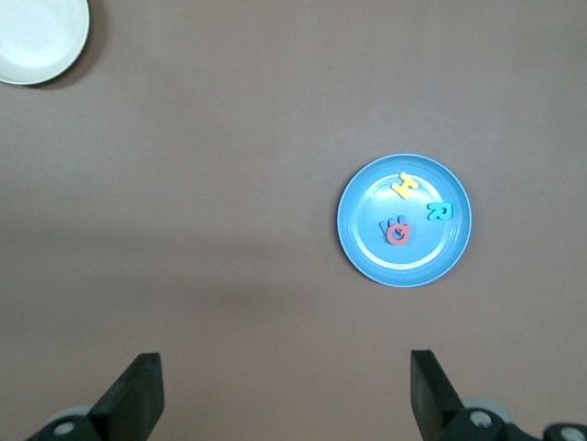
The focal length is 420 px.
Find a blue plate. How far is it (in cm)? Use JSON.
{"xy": [404, 212], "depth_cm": 64.0}
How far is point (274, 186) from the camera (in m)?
0.646
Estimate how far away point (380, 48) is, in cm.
64.0
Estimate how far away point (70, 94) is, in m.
0.644
